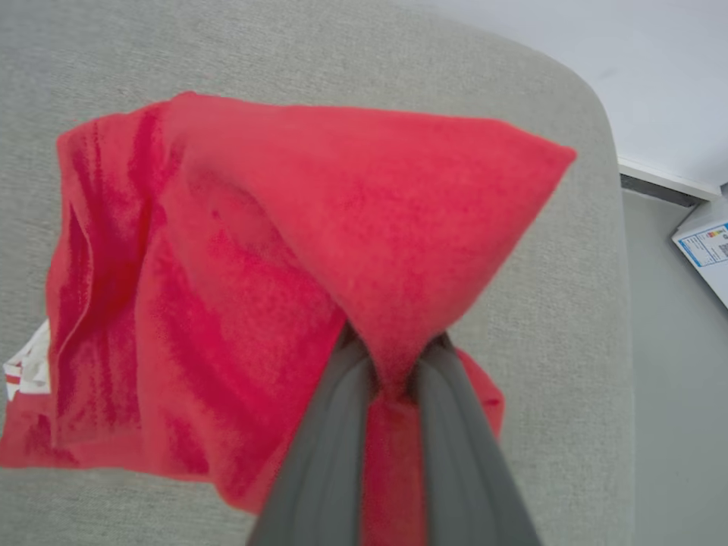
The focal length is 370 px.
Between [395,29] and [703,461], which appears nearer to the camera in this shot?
[395,29]

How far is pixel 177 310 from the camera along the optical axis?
16.8cm

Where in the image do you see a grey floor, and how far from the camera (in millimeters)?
[701,424], 631 millimeters

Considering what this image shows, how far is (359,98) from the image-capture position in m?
0.25

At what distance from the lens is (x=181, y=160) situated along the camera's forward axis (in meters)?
0.18

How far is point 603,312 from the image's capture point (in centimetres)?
24.1

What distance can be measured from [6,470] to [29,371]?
0.04 m

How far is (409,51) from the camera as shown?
27.3 centimetres

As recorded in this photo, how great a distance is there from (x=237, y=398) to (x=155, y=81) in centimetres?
19.2

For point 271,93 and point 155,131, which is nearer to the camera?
point 155,131

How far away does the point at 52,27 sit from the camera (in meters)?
0.22

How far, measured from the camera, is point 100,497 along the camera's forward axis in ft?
0.56

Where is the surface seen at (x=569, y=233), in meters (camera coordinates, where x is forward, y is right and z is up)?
(0.253, 0.146, 0.028)

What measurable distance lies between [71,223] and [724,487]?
1.00 m

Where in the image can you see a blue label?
(715, 243)

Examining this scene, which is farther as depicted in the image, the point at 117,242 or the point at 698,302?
the point at 698,302

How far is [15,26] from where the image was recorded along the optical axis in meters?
0.22

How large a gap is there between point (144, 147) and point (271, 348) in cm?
12.3

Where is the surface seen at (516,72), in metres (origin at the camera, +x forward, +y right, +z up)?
(0.292, 0.126, 0.166)
